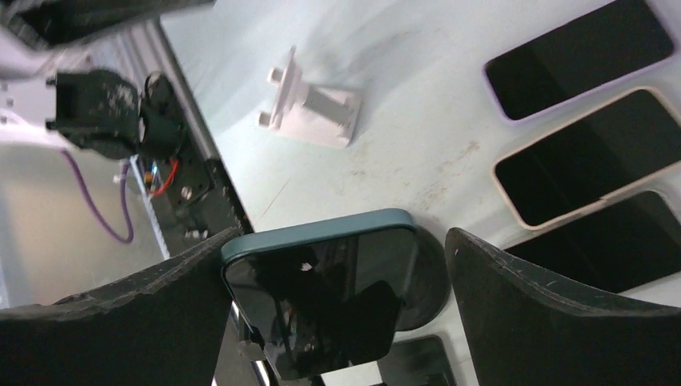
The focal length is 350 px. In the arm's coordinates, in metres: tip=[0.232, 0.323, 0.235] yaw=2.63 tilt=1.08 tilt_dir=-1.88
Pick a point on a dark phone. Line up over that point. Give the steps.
Dark phone: at (613, 249)
Going straight down, the gripper lands at: (341, 235)
Offset right in the picture: about 0.164 m
Offset up in the picture: about -0.009 m
Picture right, in the arm's axes = (cos(yaw), sin(yaw)) = (cos(2.63), sin(2.63)) = (-0.872, 0.490)
Picture up, in the arm's axes = (-sin(yaw), cos(yaw)) = (-0.490, -0.872)
Move = offset right * picture right + offset up * picture up = 0.164 * (-0.872, 0.490) + (-0.009) * (-0.490, -0.872) = (-0.139, 0.088) m
Goal = tip + move = (0.232, 0.323) + (-0.139, 0.088) = (0.093, 0.411) m
Distance to move = sqrt((-0.139)^2 + 0.088^2) = 0.165 m
Lined up before moving (within 0.02 m)? 0.165 >= 0.02, so no
